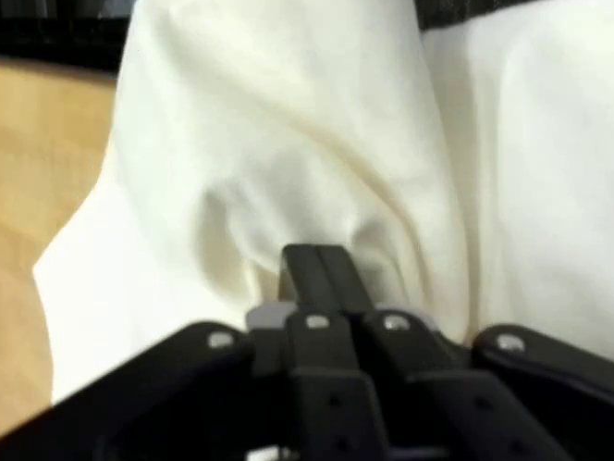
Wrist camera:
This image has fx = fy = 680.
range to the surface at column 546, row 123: 164 mm
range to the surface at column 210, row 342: 116 mm
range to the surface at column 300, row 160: 169 mm
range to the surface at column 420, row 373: 109 mm
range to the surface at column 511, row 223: 170 mm
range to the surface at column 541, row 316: 168 mm
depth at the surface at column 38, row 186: 297 mm
